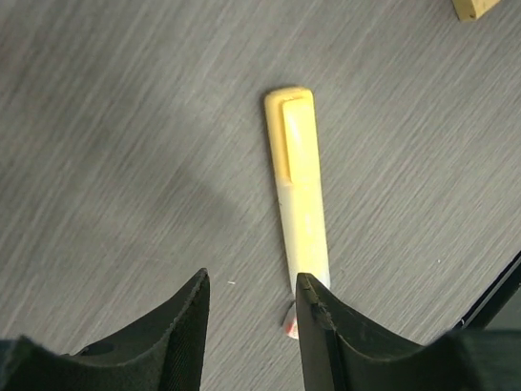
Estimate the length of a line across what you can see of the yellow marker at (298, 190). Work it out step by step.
True span ~ 2.3 cm
Opposite edges: (277, 193), (321, 188)
Span in pixels = sqrt((321 - 277)**2 + (193 - 188)**2) = 44 px
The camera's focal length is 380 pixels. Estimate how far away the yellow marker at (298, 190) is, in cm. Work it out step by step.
Depth = focal length * true span / span in pixels = 380 * 2.3 / 44 = 19.9 cm
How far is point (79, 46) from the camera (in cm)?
15.5
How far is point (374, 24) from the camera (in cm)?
18.6
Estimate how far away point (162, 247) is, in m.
0.20
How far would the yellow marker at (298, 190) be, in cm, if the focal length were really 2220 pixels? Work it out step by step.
Depth = focal length * true span / span in pixels = 2220 * 2.3 / 44 = 116.0 cm
